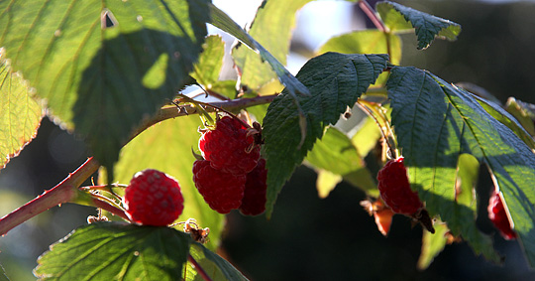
How wide do my fingers need to spread to hold the raspberry cluster located at column 231, row 169, in cm? Just the number. 2.3
For my lab report, what is the width of the raspberry located at column 153, row 199, in cm? Just the number. 1.7
What's the z-distance of the raspberry located at column 153, row 199 from the camera, in cm? Just the number. 22.8
What's the range from the camera to the raspberry cluster located at column 231, row 169, in cm? Just the number. 25.9
